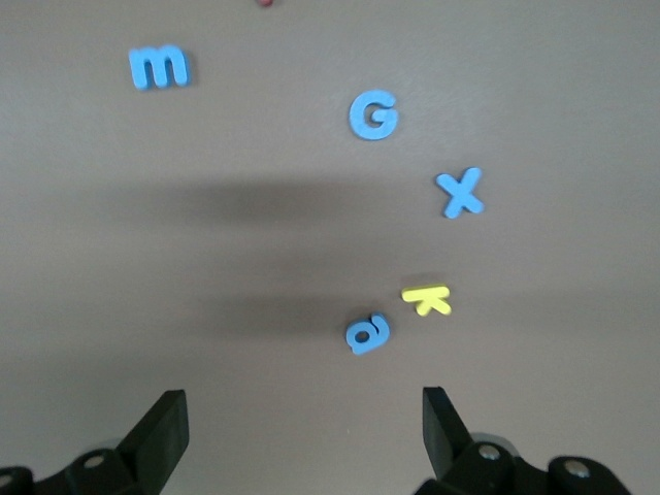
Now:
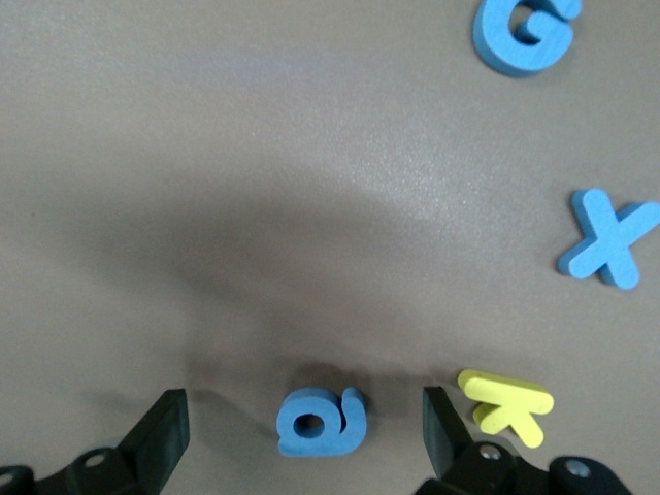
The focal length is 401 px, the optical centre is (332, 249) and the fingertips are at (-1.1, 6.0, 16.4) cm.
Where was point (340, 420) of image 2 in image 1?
[375, 329]
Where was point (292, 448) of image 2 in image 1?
[359, 349]
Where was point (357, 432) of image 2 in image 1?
[385, 331]
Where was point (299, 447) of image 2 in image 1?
[362, 348]
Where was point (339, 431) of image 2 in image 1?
[377, 334]
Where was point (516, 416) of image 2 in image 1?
[432, 301]
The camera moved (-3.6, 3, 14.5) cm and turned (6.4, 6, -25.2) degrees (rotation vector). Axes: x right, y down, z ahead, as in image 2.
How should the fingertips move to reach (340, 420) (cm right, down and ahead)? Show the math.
Match in image 1: (375, 329)
Lens distortion: small
With the camera's turn undone = (375, 329) rotated by (-6.4, -6, 25.2) degrees = (286, 377)
Disparity in x = 286 - 340 = -54 px
Pixels from centre = 286 - 332 = -46 px
Depth = (focal length * move right - pixels from centre * move ahead) / disparity = (401 * (-3.6) - (-46) * 14.5) / (-54) = (-1443.6 - (-667)) / (-54) = -776.6 / (-54) = 14.4 cm
Right of the camera = (x - centre x) * depth / focal length = (340 - 332) * 14.4 / 401 = 0.3 cm
Down from the camera = (y - centre y) * depth / focal length = (420 - 249) * 14.4 / 401 = 6.1 cm
Offset = (right, down, depth) - fingertips = (0.3, 6.1, 14.4) - (-1.1, 6.0, 16.4) = (1.4, 0.1, -2.0) cm
Would closing now pinch that exact spot? yes
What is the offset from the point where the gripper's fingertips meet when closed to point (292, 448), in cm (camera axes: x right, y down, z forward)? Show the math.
Match in image 1: (359, 349)
Lens distortion: small
With the camera's turn undone = (359, 349) rotated by (-6.4, -6, 25.2) degrees = (262, 390)
Disparity in y = 390 - 448 = -58 px
Pixels from centre = 390 - 249 = 141 px
Depth = (focal length * move down - pixels from centre * move ahead) / disparity = (401 * 3 - 141 * 14.5) / (-58) = (1203 - 2044.5) / (-58) = -841.5 / (-58) = 14.5 cm
Right of the camera = (x - centre x) * depth / focal length = (292 - 332) * 14.5 / 401 = -1.4 cm
Down from the camera = (y - centre y) * depth / focal length = (448 - 249) * 14.5 / 401 = 7.2 cm
Offset = (right, down, depth) - fingertips = (-1.4, 7.2, 14.5) - (-1.1, 6.0, 16.4) = (-0.3, 1.2, -1.9) cm
Would closing now pinch that exact spot? maybe
